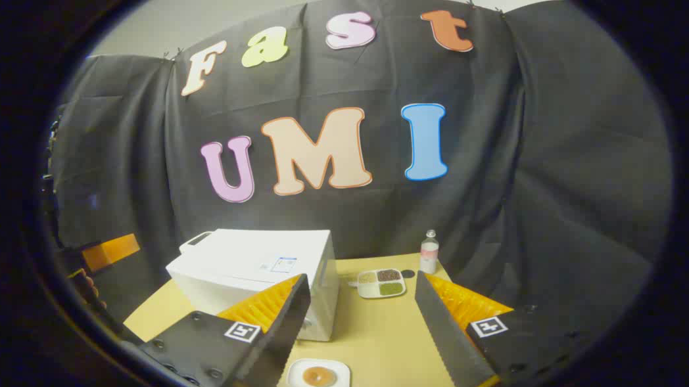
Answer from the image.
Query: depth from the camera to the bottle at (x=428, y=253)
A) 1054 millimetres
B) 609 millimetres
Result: B)
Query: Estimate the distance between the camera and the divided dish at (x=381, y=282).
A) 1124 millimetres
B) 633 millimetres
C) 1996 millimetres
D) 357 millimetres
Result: B)
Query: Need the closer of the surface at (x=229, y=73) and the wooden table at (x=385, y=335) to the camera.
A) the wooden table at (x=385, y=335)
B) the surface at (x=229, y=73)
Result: A)
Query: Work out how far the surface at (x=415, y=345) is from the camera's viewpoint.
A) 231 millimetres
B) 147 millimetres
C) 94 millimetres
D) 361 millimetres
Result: D)
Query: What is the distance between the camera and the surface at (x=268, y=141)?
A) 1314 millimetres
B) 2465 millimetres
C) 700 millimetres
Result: C)
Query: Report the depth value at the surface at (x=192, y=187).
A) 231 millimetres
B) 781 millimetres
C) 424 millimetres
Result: B)
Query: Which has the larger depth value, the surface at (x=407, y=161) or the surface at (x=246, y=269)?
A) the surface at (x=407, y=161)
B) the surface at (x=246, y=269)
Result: A)
